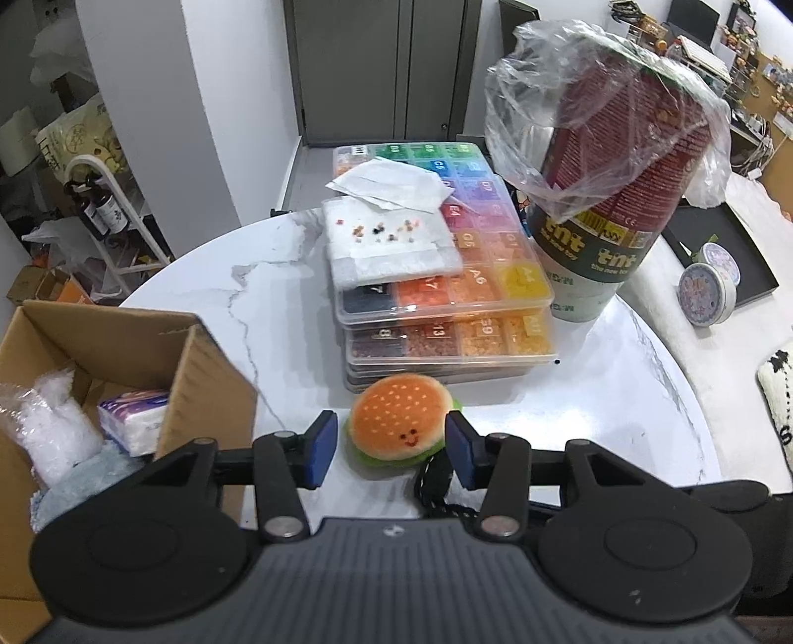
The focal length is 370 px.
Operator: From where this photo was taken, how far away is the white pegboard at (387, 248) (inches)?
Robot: ~8.3 inches
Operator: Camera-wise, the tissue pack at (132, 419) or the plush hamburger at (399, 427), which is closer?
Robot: the tissue pack
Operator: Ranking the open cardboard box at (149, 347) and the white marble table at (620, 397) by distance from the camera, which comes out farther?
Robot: the white marble table
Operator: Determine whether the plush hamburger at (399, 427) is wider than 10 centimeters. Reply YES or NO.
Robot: NO
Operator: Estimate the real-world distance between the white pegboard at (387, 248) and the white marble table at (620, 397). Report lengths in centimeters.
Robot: ~20.3 centimeters
